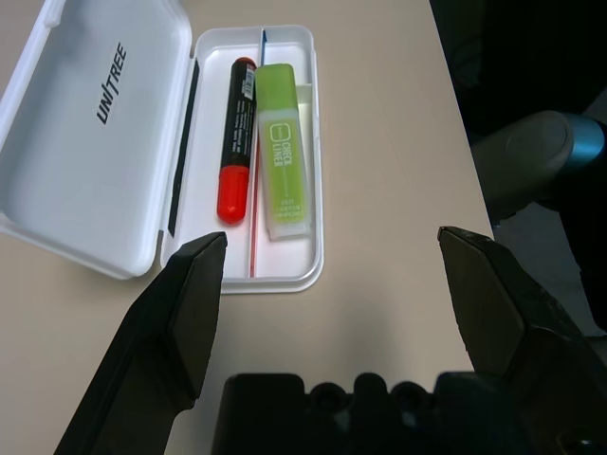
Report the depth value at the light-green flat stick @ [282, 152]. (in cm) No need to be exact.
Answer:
Roughly 22 cm.
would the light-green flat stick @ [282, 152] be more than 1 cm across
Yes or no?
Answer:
Yes
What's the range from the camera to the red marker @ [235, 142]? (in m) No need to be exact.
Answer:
Looks like 0.23 m.
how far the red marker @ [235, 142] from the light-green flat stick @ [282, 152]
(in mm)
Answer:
About 30 mm apart.
